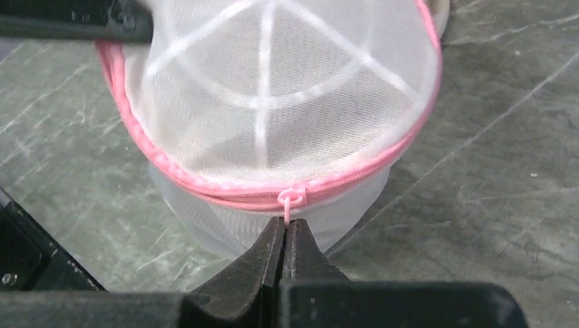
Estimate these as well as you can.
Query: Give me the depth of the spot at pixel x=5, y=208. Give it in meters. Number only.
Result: 0.459
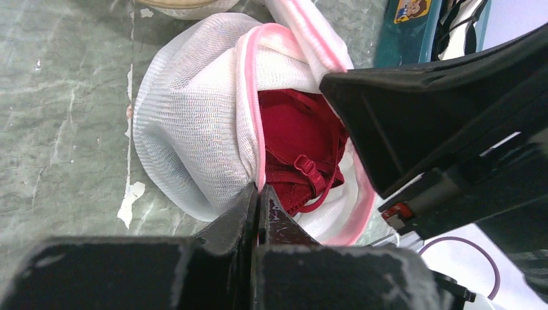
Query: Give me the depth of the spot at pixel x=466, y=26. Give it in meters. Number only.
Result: 0.414
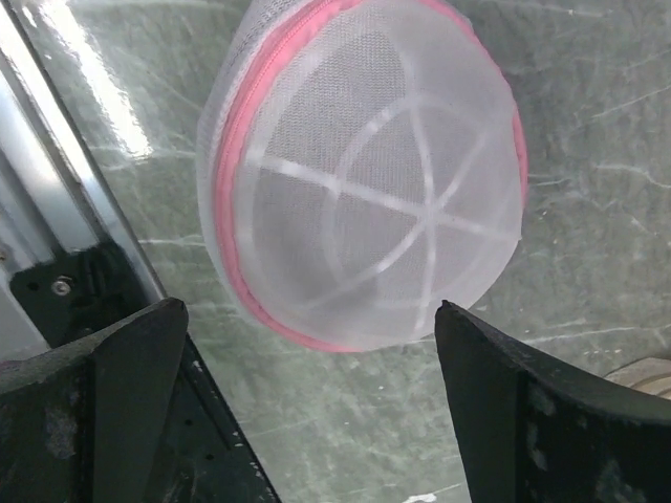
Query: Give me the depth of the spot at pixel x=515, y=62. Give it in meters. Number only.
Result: 0.275
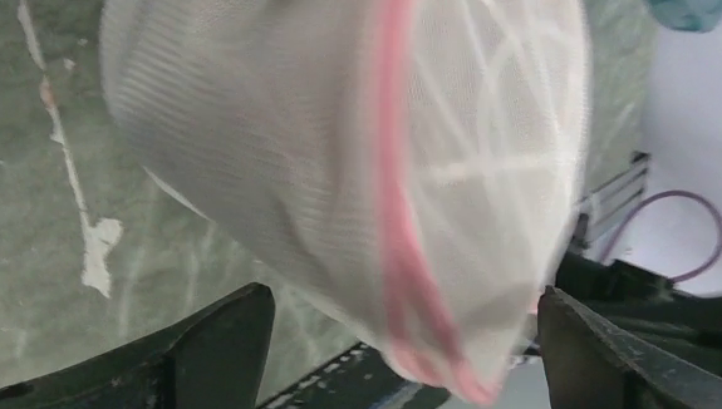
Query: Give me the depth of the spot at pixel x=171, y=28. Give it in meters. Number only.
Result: 0.139
